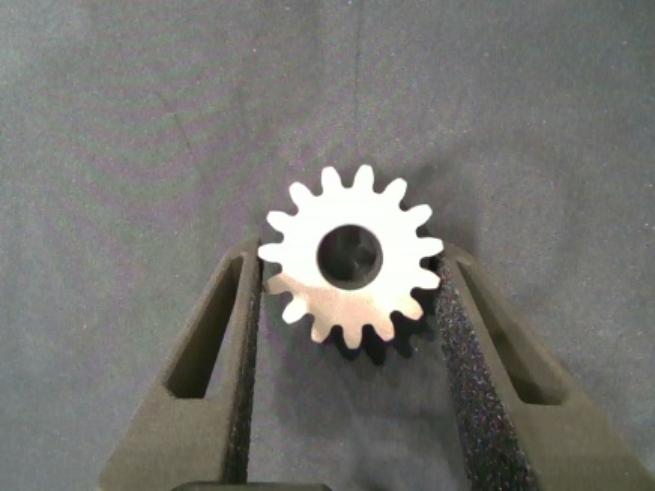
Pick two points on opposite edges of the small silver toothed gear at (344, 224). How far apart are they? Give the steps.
Physical size ≈ 3.8 cm
Edge pixels: (331, 167), (368, 324)
Size in the image = √((368 − 331)² + (324 − 167)²) = 161 px
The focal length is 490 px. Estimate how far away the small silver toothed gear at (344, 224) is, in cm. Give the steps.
Depth = focal length × physical size / size in the image = 490 × 3.8 / 161 = 11.6 cm
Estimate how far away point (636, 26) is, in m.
0.13
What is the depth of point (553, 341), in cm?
13.8
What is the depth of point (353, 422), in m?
0.14
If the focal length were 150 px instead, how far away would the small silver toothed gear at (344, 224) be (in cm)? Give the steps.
Depth = focal length × physical size / size in the image = 150 × 3.8 / 161 = 3.5 cm
